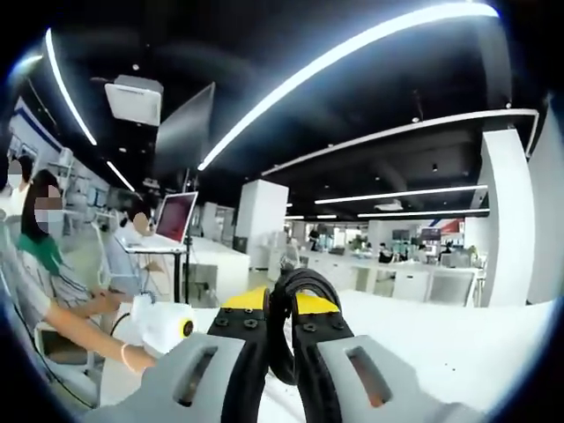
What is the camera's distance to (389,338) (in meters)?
0.40

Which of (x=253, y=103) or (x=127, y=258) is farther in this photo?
(x=253, y=103)

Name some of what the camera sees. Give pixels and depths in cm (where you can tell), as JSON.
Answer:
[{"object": "black cable coil", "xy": [286, 304]}, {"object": "laptop", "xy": [172, 215], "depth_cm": 78.9}]

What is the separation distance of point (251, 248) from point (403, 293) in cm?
364.2

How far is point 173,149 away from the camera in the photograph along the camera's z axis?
28.94 inches

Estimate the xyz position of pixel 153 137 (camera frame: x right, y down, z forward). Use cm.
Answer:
(-259.5, -148.3, 295.7)

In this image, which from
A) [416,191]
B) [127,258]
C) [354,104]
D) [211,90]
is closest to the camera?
[211,90]

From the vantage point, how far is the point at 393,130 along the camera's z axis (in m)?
2.20

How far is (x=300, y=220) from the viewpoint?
5.61 m

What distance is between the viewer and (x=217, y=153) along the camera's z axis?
12.205ft

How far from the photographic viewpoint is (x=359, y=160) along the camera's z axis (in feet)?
11.12

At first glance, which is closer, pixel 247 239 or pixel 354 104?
pixel 354 104

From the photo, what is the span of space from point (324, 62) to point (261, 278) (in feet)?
12.84

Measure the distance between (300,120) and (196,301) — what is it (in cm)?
289.8

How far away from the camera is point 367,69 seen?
1496 mm

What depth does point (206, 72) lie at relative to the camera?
178.5cm

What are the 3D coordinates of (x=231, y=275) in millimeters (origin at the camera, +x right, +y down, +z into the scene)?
(-571, 756, 2019)

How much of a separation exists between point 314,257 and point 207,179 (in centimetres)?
405.6
